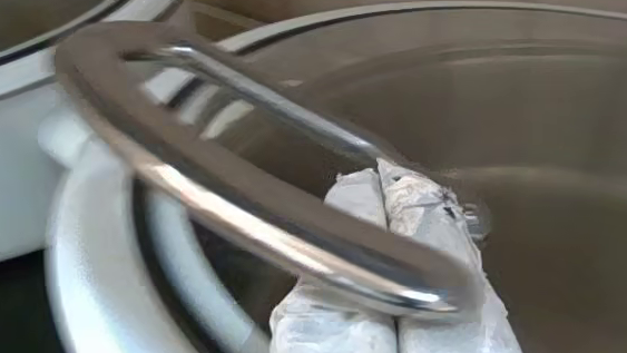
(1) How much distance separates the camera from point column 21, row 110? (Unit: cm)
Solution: Estimated at 38.0 cm.
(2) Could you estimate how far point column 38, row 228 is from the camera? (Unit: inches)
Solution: Somewhere near 16.7 in.
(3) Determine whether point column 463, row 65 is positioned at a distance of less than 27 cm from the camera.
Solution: no
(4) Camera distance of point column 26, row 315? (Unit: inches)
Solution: About 15.9 in from the camera.
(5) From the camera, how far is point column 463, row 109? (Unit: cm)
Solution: Approximately 34.7 cm.
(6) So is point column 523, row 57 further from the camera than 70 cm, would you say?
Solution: no
